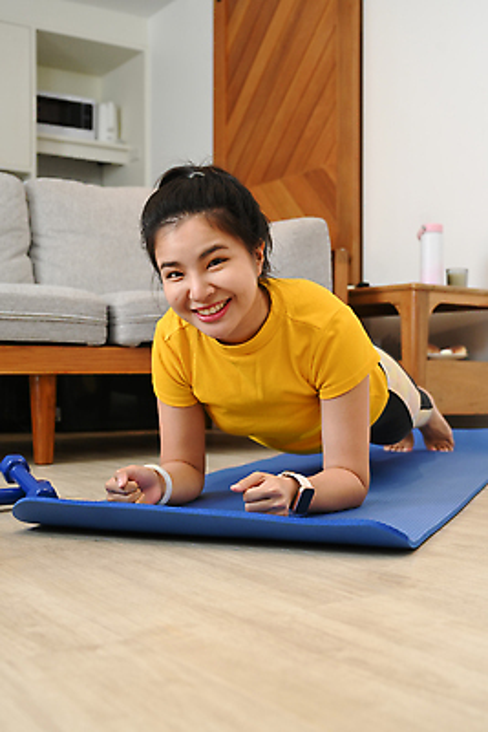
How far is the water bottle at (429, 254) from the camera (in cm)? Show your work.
Edge pixels: (430, 223), (432, 284)
Real size ≈ 20.0 cm
Size in the image = √((432 − 430)² + (284 − 223)²) = 61 px
Focal length ≈ 870 px
Distance from the camera = focal length × real size ÷ size in the image = 870 × 20.0 ÷ 61 = 285.2 cm
